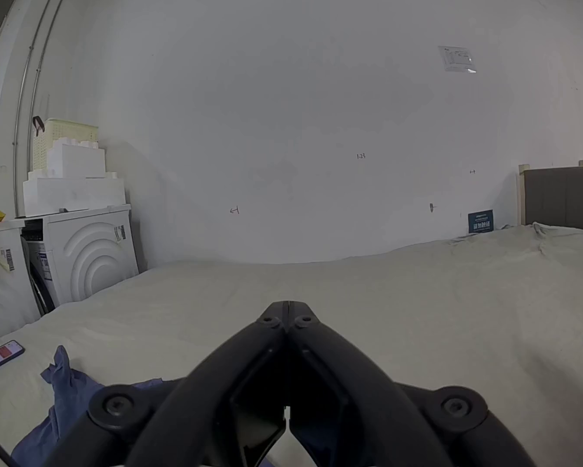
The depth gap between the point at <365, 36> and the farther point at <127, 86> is nineteen centimetres.
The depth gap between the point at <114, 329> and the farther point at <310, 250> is sixty-six centimetres.
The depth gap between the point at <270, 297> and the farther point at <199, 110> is thirty-seven centimetres.
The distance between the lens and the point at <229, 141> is one hundred fifteen centimetres.
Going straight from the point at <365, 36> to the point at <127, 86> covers one hundred forty-eight centimetres.
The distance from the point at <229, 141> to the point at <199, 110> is twenty-six centimetres.
